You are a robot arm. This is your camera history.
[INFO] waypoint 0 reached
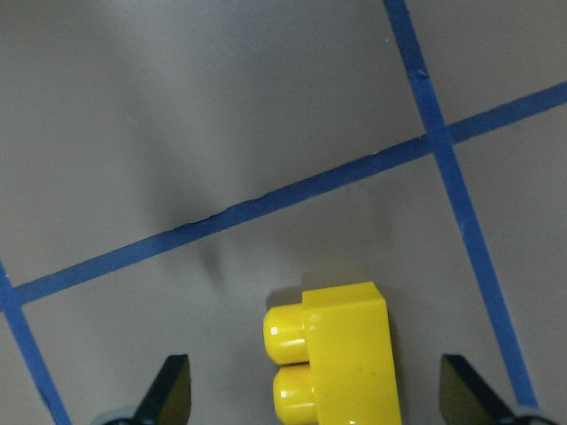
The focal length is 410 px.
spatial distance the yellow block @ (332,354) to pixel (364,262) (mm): 50
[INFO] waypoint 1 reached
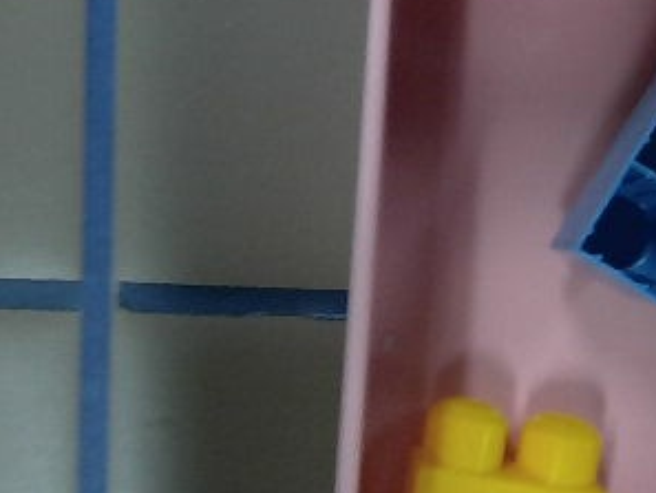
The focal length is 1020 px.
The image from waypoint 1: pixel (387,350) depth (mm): 353
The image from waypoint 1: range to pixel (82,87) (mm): 351
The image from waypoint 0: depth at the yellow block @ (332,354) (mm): 188
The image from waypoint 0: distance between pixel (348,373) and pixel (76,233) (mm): 153
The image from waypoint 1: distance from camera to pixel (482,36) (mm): 348
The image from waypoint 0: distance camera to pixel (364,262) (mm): 212
